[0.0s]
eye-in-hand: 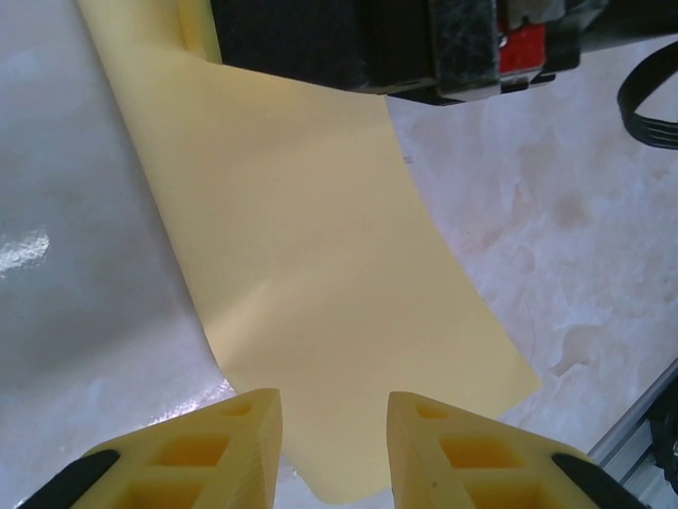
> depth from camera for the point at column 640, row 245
Around 261 mm.
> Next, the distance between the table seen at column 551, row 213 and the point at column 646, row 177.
Around 94 mm.
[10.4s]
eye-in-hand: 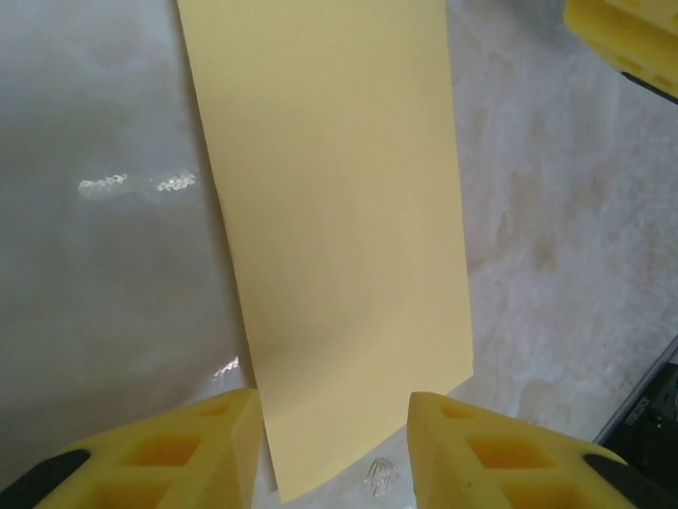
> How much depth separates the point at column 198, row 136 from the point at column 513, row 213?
Around 90 mm.
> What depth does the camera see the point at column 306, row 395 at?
Around 125 mm.
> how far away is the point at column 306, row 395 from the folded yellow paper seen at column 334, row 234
Around 48 mm.
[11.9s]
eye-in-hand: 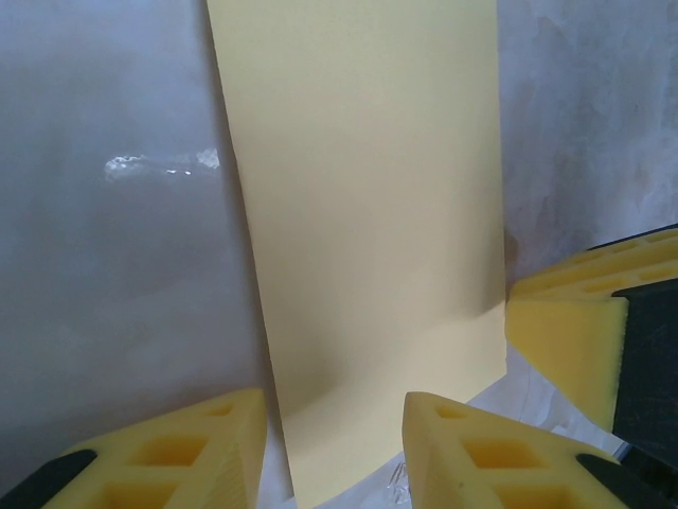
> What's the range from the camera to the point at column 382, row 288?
Around 117 mm.
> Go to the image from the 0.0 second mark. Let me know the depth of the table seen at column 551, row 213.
Around 215 mm.
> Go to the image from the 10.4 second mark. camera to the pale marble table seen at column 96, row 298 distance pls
Around 87 mm.
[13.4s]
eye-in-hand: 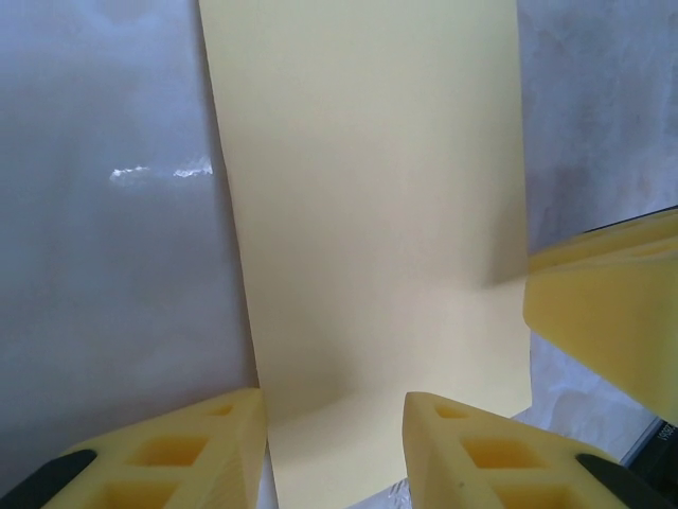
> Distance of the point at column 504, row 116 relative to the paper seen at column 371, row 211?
Around 66 mm.
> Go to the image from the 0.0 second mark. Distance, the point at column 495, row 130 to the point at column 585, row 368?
Around 158 mm.
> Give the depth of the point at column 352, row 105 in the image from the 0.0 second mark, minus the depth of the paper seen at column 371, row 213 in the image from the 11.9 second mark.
43 mm.
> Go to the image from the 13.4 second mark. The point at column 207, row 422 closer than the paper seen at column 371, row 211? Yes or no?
Yes.
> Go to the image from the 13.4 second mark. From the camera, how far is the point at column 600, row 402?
Around 231 mm.
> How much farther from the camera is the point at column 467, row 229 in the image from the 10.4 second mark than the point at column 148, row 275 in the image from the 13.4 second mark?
84 mm.
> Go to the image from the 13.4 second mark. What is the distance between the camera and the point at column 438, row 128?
Around 122 mm.
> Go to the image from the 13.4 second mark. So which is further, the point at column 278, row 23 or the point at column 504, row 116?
The point at column 504, row 116.
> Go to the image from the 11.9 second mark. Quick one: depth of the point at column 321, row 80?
Around 95 mm.
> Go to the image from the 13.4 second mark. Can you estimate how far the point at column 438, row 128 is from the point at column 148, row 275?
Around 89 mm.
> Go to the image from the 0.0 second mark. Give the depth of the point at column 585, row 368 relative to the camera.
Around 247 mm.
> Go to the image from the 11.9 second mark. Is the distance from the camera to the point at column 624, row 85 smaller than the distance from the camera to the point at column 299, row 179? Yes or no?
No.
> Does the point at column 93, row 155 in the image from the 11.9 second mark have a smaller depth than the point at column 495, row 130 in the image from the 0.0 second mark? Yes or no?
Yes.
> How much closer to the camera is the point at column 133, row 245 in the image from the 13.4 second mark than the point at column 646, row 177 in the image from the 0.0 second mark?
177 mm.
